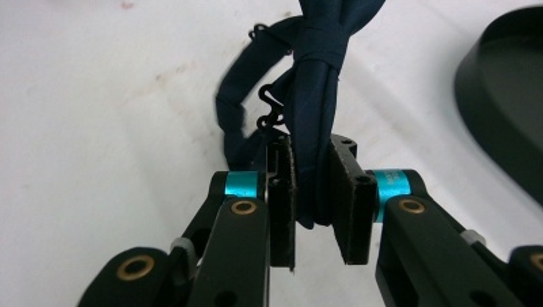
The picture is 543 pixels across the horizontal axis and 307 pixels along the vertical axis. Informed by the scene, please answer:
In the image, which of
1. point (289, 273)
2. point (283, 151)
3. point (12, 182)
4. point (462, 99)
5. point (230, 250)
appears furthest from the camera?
point (462, 99)

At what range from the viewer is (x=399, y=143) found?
7.39 inches

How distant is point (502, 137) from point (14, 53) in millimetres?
339

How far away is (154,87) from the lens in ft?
0.679

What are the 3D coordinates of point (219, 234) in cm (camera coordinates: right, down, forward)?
(-1.1, 1.7, 6.1)

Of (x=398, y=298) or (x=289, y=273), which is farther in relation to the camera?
(x=289, y=273)

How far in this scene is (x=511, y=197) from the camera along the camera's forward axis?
0.171 meters

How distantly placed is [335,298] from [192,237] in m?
0.105

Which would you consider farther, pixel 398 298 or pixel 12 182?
pixel 12 182

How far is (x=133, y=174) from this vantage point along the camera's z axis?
0.176 m

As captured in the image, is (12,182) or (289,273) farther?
(12,182)

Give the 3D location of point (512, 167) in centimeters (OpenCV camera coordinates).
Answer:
(14.4, 0.9, 17.3)

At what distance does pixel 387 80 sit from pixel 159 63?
168 millimetres

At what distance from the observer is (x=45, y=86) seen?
207mm

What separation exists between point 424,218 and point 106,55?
239 mm

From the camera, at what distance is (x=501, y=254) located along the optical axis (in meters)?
0.155

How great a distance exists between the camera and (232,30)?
0.235 metres

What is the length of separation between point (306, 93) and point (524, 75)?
0.735ft

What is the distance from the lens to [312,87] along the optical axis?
3.47 inches

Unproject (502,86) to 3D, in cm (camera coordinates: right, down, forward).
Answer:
(17.0, -4.9, 21.1)

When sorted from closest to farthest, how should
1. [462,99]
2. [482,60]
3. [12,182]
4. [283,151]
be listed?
[283,151] < [12,182] < [462,99] < [482,60]

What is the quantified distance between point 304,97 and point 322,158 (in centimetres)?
2.0

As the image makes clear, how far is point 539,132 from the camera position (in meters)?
0.192
